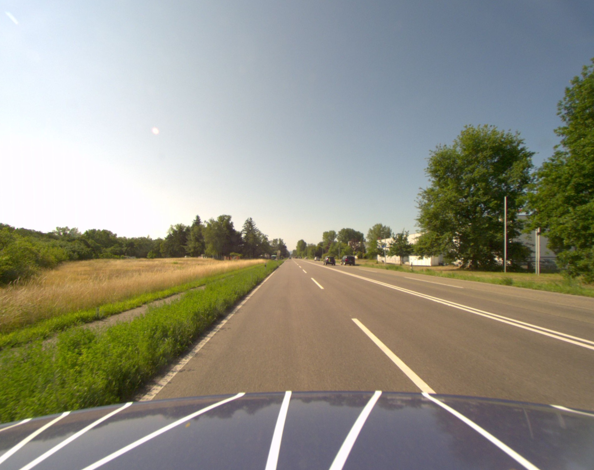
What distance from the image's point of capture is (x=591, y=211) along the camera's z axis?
14278 mm

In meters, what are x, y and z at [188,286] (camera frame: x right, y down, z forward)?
(-5.91, 2.80, 14.03)

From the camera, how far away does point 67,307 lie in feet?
24.4

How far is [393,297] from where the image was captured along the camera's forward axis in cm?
968

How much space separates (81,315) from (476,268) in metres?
34.1

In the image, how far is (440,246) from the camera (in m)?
29.3

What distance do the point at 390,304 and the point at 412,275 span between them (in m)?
14.6

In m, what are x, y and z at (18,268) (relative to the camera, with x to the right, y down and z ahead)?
(-21.28, 2.56, 19.41)

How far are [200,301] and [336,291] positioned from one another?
21.3ft

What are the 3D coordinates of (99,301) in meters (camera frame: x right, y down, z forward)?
(-6.59, 2.23, 8.45)

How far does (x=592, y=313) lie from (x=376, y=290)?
652 centimetres

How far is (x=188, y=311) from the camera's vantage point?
18.4 feet

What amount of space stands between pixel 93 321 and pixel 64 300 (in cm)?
148

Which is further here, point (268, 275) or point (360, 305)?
point (268, 275)

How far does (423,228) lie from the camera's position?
33.2 meters

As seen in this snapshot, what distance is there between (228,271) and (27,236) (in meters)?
35.2

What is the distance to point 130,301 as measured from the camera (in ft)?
32.1

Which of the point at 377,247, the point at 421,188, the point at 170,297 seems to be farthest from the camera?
the point at 377,247

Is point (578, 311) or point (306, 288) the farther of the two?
point (306, 288)

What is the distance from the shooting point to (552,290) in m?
11.7

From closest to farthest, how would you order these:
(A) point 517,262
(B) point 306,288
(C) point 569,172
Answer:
(B) point 306,288, (C) point 569,172, (A) point 517,262

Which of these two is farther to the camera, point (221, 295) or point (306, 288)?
point (306, 288)

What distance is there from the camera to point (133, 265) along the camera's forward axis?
4633cm
